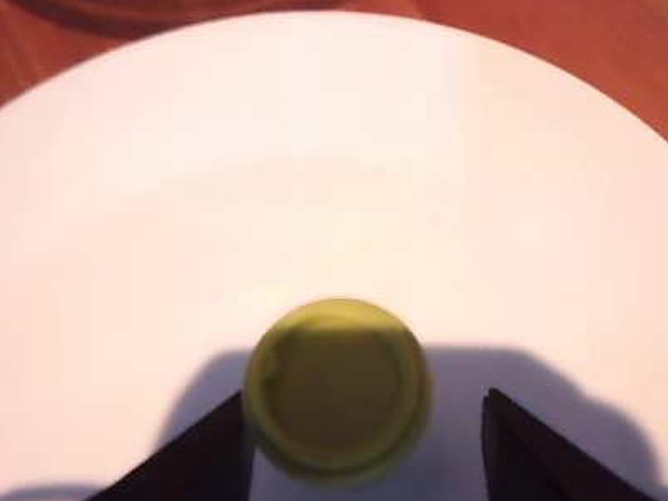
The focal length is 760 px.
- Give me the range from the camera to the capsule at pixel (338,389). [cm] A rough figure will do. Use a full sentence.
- The capsule at pixel (338,389) appears at a camera distance of 12 cm.
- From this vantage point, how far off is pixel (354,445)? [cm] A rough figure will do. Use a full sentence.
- The estimated depth of pixel (354,445) from the camera is 12 cm.
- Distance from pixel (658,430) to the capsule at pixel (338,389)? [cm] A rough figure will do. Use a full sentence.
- A string stretched from the capsule at pixel (338,389) to pixel (658,430) would measure 6 cm.
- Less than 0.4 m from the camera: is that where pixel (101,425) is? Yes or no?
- Yes
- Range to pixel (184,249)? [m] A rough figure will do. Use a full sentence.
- Pixel (184,249) appears at a camera distance of 0.17 m.
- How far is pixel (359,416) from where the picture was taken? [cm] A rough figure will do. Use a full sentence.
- Along the camera's viewing axis, pixel (359,416) is 12 cm out.
